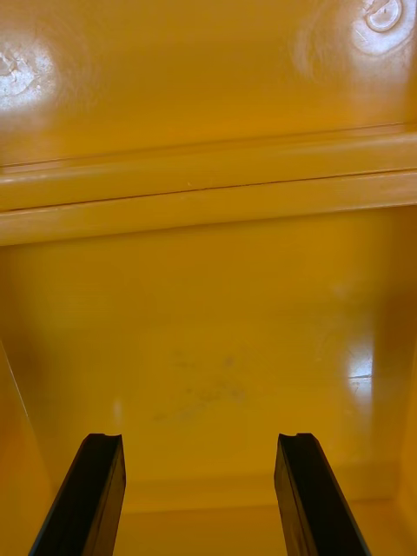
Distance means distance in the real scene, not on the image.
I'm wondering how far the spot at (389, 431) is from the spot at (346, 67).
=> 269 mm
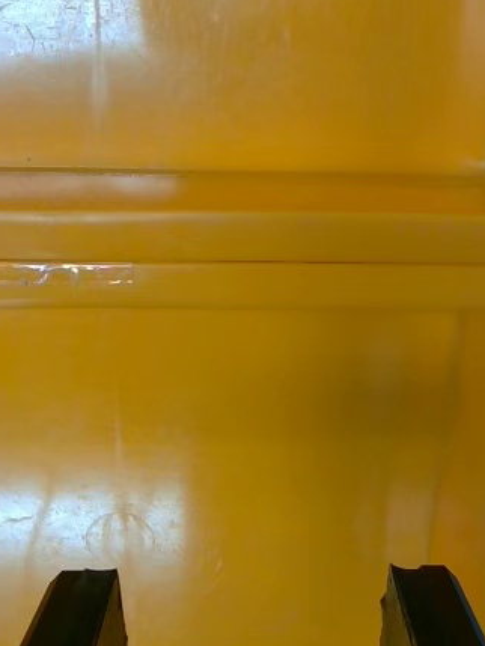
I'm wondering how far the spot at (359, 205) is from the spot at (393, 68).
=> 72 mm
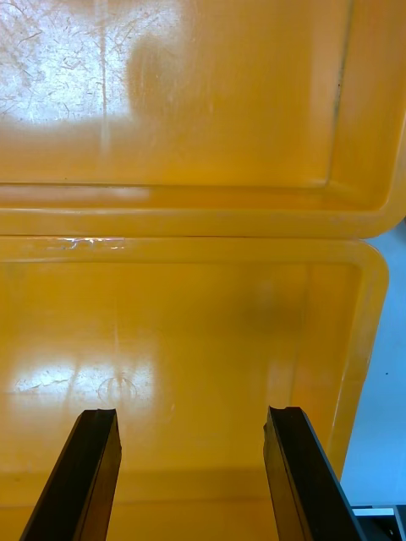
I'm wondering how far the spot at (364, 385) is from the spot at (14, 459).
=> 321 mm
